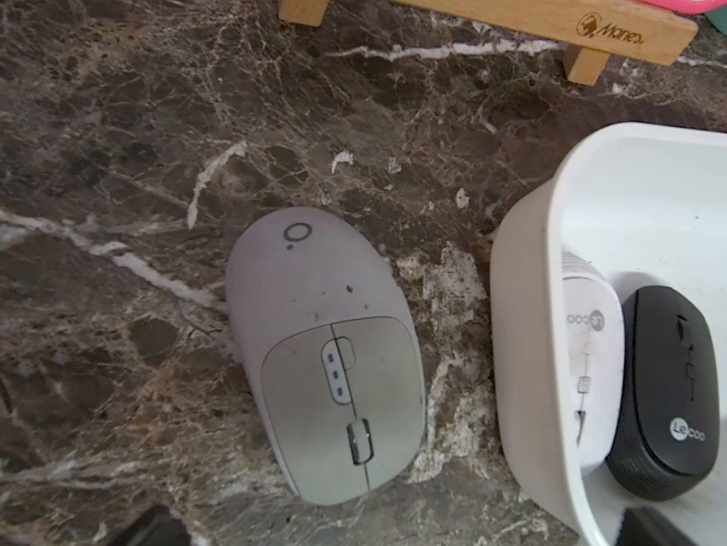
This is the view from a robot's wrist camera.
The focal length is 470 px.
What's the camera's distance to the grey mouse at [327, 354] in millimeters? 162 mm.
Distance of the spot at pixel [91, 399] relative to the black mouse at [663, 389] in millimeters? 236 mm.
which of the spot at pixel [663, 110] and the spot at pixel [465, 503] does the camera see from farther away The spot at pixel [663, 110].
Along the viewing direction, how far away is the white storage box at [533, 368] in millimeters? 168 mm.
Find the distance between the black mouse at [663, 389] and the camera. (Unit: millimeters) 206 mm.
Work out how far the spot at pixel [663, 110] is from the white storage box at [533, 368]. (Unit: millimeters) 200 mm.
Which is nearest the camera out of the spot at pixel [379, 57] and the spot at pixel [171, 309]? The spot at pixel [171, 309].
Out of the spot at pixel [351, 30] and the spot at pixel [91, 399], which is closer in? The spot at pixel [91, 399].
